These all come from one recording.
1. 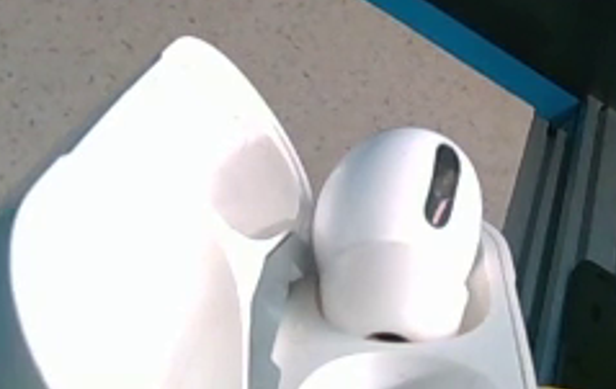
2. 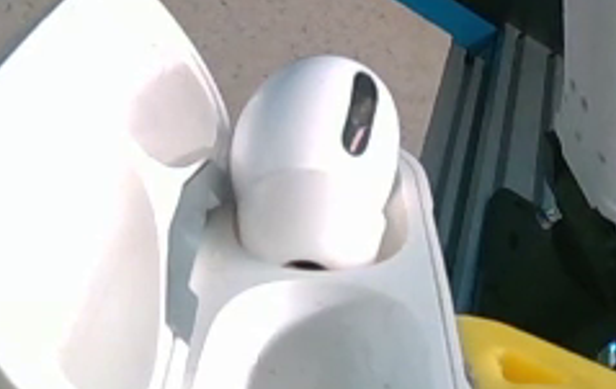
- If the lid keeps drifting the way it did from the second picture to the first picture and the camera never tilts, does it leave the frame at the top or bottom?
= bottom
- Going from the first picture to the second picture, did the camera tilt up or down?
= down
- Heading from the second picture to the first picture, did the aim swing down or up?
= up
